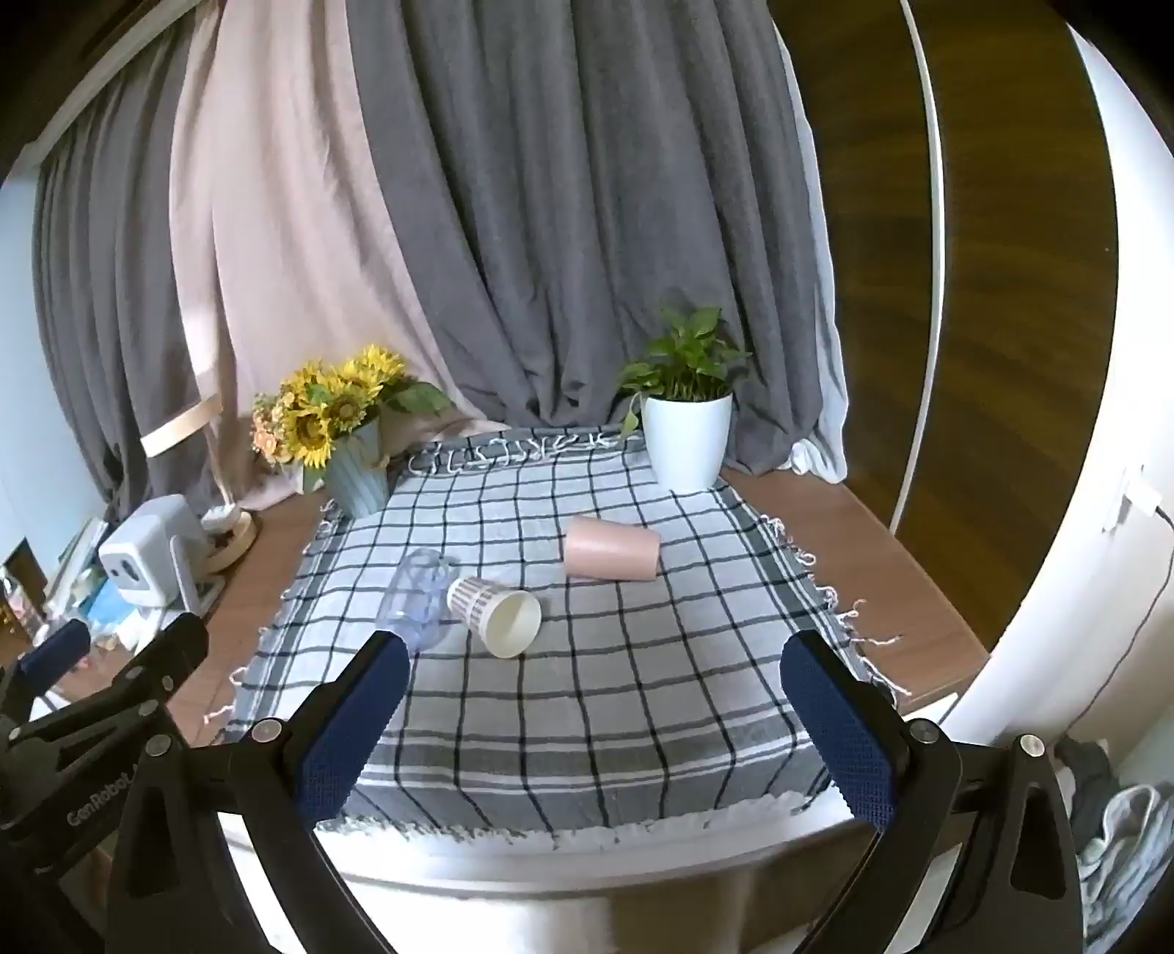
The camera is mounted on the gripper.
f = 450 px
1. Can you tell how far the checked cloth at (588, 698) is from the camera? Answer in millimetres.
402 mm, roughly.
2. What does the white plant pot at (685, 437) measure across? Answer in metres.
My estimate is 0.123 m.
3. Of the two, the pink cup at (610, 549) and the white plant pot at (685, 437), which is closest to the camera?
I'd say the pink cup.
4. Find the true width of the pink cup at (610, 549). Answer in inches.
Something like 2.6 in.
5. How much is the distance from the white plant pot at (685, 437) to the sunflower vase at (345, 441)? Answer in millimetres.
I'd say 515 mm.
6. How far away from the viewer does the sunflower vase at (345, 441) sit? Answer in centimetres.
The sunflower vase at (345, 441) sits about 62.2 cm away.
